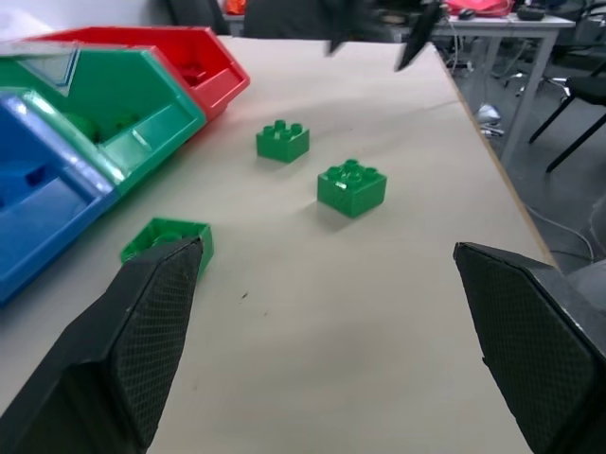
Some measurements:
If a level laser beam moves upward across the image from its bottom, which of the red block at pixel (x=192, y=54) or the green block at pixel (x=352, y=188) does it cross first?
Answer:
the green block
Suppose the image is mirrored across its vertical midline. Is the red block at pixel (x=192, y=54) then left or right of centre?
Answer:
right
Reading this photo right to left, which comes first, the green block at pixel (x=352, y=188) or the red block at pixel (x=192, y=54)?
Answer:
the green block
